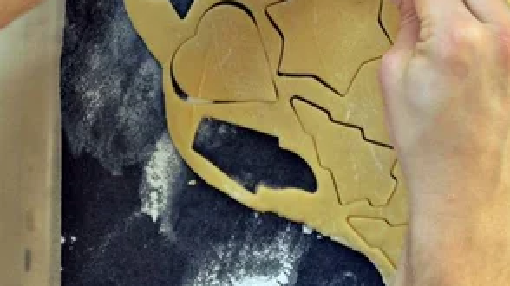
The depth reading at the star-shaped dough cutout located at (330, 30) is 0.668 m.
